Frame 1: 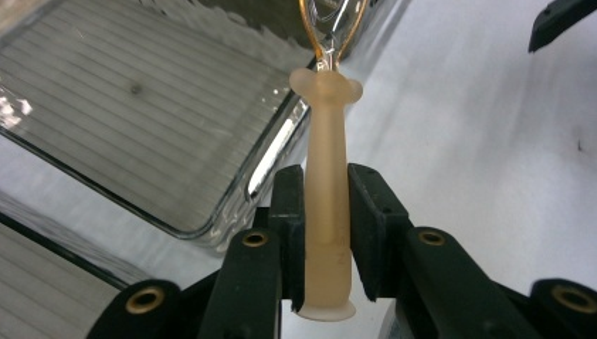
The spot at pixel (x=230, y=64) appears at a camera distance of 25.3 centimeters.
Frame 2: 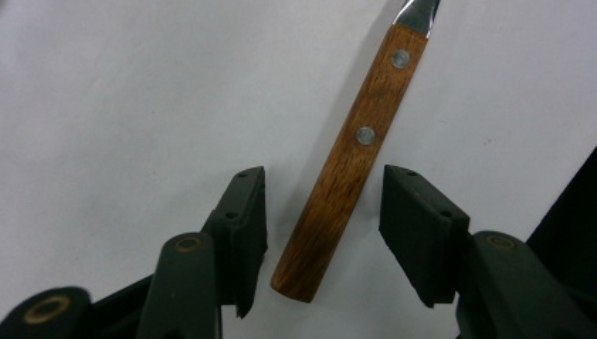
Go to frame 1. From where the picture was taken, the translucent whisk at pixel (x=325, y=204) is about 8.6 centimeters away.
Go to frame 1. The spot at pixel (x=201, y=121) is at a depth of 23.0 centimeters.
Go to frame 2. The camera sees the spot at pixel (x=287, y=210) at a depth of 11.3 centimeters.
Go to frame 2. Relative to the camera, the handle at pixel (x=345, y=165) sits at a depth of 10.3 centimeters.
